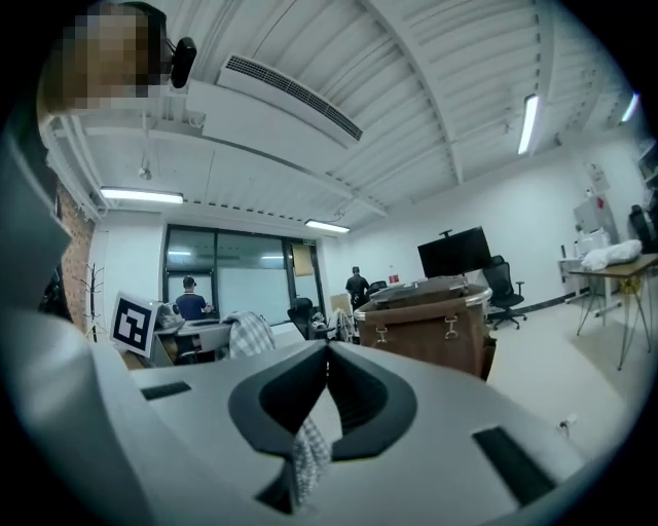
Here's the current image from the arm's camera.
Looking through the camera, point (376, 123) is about 147 centimetres away.
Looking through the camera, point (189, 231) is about 243 centimetres away.
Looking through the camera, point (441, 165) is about 222 centimetres away.
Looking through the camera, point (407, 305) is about 62 centimetres away.
